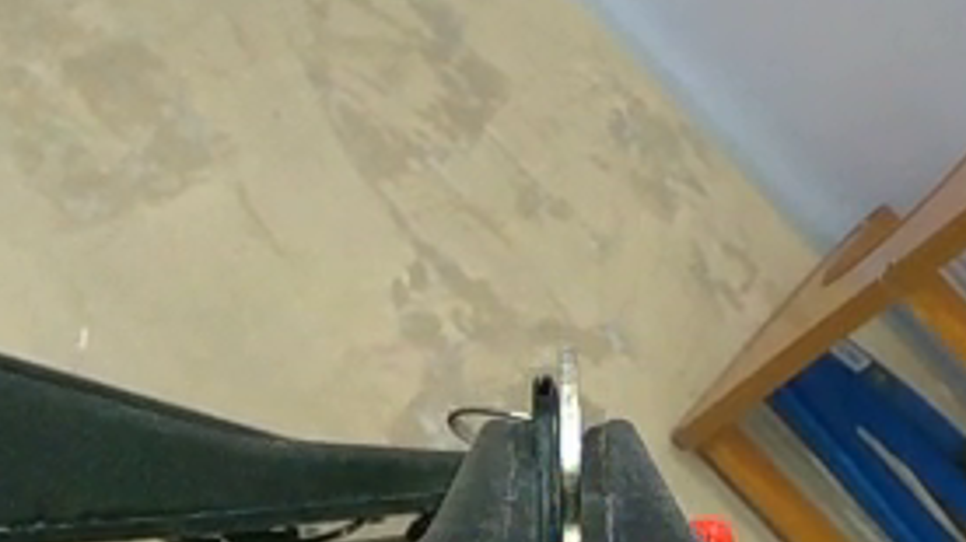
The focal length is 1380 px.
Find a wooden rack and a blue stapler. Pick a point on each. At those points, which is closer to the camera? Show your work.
Wooden rack: pixel (894, 257), depth ≈ 49.3 cm
Blue stapler: pixel (950, 501), depth ≈ 60.5 cm
Depths: 49.3 < 60.5
Closer to the camera: wooden rack
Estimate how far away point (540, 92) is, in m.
0.67
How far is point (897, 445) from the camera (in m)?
0.61
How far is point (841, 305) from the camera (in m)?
0.50
